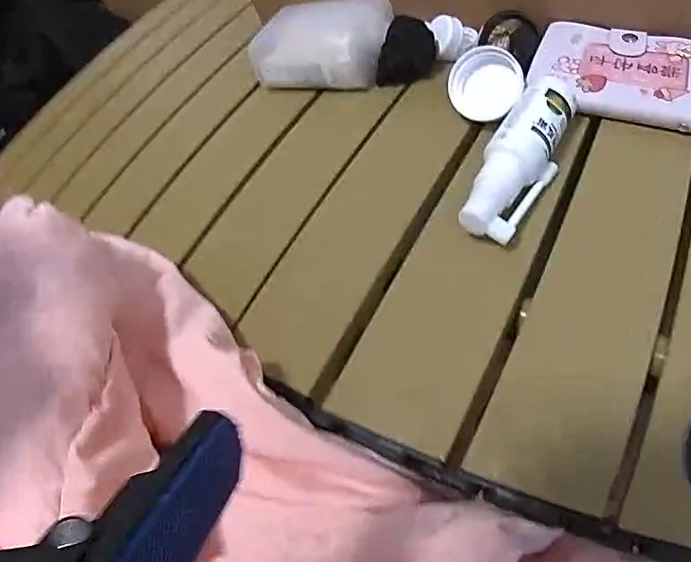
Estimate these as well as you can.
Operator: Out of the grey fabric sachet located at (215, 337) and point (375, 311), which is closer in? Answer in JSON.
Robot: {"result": null}
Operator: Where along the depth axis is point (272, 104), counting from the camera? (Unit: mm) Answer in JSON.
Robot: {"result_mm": 358}
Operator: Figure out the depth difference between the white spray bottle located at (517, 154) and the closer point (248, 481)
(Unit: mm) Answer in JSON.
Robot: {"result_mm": 47}
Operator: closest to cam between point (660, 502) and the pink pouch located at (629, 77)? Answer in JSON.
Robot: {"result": "point (660, 502)"}
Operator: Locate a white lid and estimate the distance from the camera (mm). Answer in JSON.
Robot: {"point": [486, 82], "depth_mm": 273}
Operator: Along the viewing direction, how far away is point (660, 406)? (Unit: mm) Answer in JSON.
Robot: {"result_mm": 174}
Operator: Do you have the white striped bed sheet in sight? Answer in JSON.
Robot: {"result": false}
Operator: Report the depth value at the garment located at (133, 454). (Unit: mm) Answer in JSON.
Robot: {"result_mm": 171}
